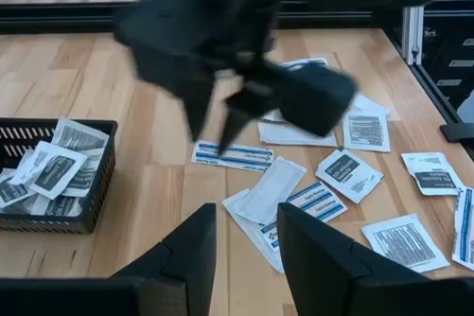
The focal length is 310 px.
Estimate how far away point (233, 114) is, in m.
0.21
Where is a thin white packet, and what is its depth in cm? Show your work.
Pixel: (343, 170)
Edge pixels: (326, 158), (371, 190)
Apparent size = √((371 − 326)² + (190 − 158)²) = 55 px
Real size ≈ 5.6 cm
Distance from the camera = focal length × real size ÷ apparent size = 310 × 5.6 ÷ 55 = 31.6 cm
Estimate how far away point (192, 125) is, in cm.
24.8
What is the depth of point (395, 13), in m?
0.50
